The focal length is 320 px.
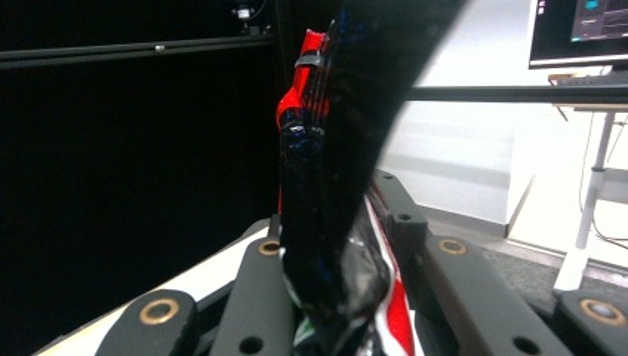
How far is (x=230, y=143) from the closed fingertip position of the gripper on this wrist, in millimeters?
1284

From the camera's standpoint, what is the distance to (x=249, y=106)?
136.9 cm

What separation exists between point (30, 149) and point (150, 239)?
1.499 feet

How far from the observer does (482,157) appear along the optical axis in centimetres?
150.6

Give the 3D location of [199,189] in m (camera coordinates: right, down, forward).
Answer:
(-0.451, 0.046, 1.271)

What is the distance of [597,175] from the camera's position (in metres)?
1.237

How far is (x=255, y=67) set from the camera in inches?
52.55

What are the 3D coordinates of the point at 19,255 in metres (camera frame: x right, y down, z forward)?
(-0.812, 0.217, 0.886)

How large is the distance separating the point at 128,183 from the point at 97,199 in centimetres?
10.1

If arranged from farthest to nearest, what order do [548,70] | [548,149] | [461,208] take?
1. [548,149]
2. [461,208]
3. [548,70]

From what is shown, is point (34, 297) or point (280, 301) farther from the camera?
point (34, 297)

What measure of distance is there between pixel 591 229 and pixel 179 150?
1666 mm

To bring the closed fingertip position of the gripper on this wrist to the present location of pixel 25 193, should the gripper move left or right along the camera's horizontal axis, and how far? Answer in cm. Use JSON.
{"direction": "left", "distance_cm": 79.3}

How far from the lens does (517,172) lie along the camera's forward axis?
61.72 inches

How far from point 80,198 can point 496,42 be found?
155.9 cm

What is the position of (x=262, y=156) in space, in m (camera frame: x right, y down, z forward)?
(-0.225, -0.094, 1.435)

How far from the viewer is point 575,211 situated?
1.682 meters

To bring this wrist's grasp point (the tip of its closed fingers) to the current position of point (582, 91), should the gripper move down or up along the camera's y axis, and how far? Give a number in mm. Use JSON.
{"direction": "up", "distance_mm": 215}

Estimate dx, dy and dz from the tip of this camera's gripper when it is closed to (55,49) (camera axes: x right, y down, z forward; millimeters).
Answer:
(-684, -341, 724)

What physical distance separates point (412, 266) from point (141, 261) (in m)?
1.281

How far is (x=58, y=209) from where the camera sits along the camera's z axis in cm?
93.1

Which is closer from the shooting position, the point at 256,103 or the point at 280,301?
the point at 280,301

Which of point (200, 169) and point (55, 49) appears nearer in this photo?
point (55, 49)

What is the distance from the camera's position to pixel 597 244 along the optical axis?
4.654 feet

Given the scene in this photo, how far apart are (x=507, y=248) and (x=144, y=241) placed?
1526mm

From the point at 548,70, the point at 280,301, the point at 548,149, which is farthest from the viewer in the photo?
the point at 548,149

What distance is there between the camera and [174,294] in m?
0.062
